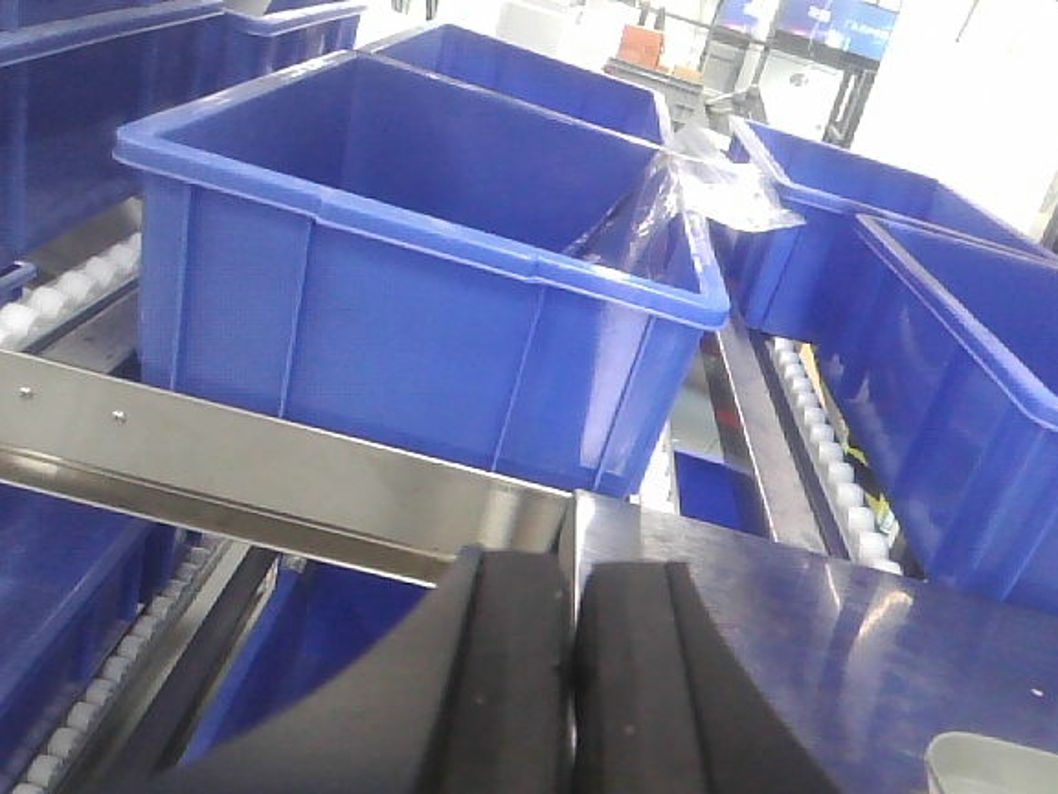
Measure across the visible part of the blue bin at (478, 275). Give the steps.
Real size ≈ 32.4 cm
Endpoints: (148, 191), (700, 332)
Size in the image = sqrt((700 - 148)^2 + (332 - 191)^2) = 570 px
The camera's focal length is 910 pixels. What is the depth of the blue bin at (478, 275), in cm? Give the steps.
Depth = focal length * real size / size in the image = 910 * 32.4 / 570 = 51.7 cm
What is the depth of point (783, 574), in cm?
54.5
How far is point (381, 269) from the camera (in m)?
0.524
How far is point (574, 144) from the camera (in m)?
0.875
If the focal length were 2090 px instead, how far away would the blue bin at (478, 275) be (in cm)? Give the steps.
Depth = focal length * real size / size in the image = 2090 * 32.4 / 570 = 118.8 cm
